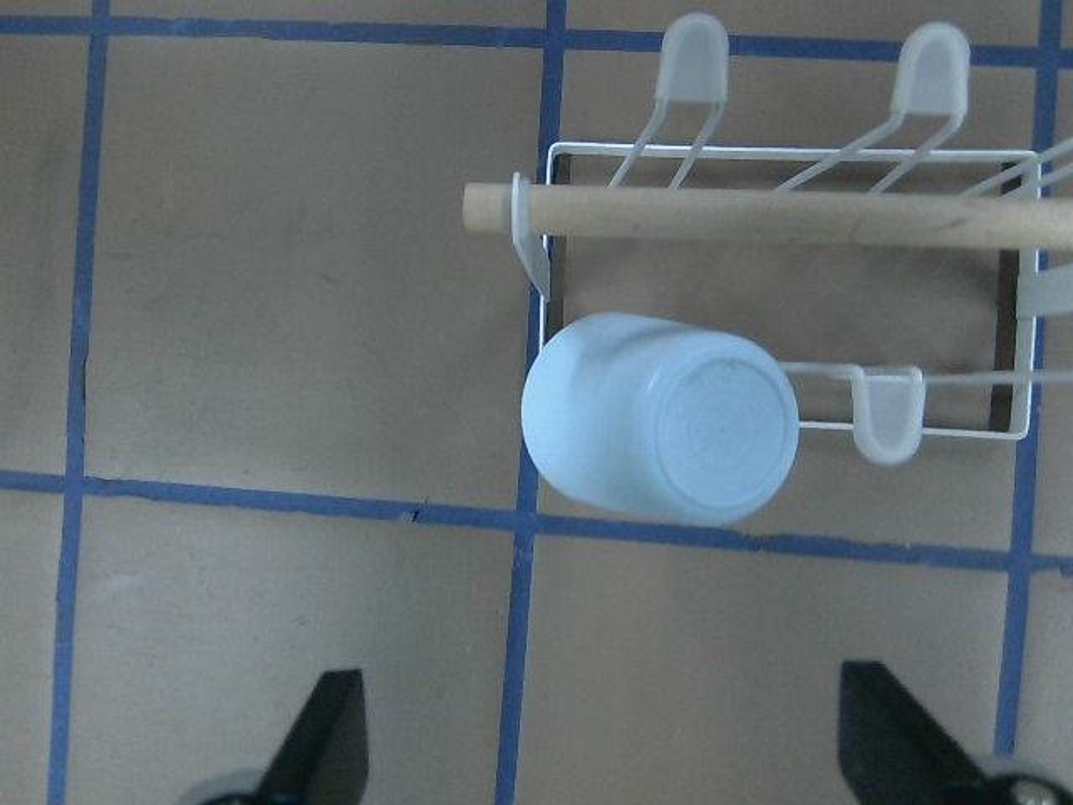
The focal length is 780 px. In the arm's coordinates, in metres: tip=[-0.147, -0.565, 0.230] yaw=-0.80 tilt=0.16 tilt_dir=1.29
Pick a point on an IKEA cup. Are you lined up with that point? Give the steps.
IKEA cup: at (664, 420)
Where the gripper would land: (602, 538)
Gap right in the picture ≈ 0.019 m
Gap up in the picture ≈ 0.057 m
Picture right, in the arm's axes = (cos(yaw), sin(yaw)) = (cos(-0.80), sin(-0.80)) = (0.697, -0.717)
Picture up, in the arm's axes = (-sin(yaw), cos(yaw)) = (0.717, 0.697)
Move = gap right · picture right + gap up · picture up = 0.019 · (0.697, -0.717) + 0.057 · (0.717, 0.697) = (0.054, 0.026) m
New position = tip + move = (-0.147, -0.565) + (0.054, 0.026) = (-0.093, -0.539) m
Length of the move = √(0.054² + 0.026²) = 0.060 m
Lined up (within 0.02 m)? 0.060 ≥ 0.02, so no
